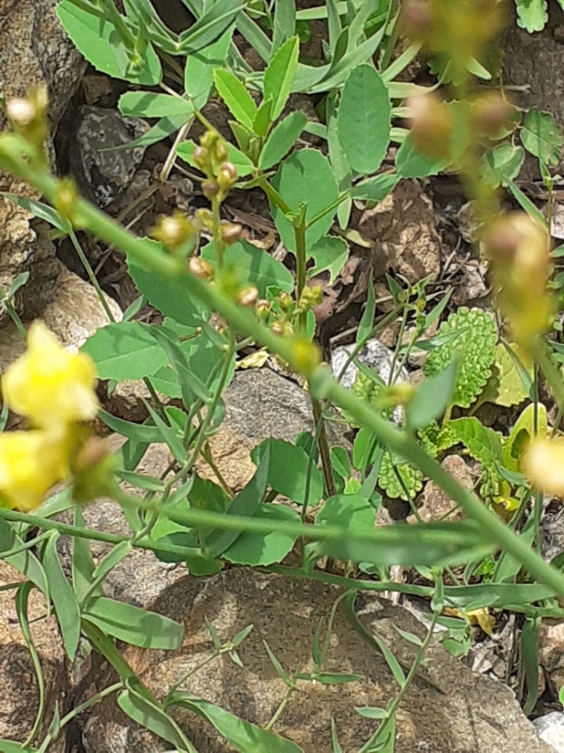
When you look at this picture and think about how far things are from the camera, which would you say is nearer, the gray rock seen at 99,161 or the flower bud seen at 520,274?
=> flower bud
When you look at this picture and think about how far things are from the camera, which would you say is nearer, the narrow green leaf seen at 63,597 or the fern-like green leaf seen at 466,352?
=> narrow green leaf
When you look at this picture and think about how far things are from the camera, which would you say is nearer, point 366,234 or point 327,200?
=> point 327,200
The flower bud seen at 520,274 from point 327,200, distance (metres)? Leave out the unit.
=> 0.129
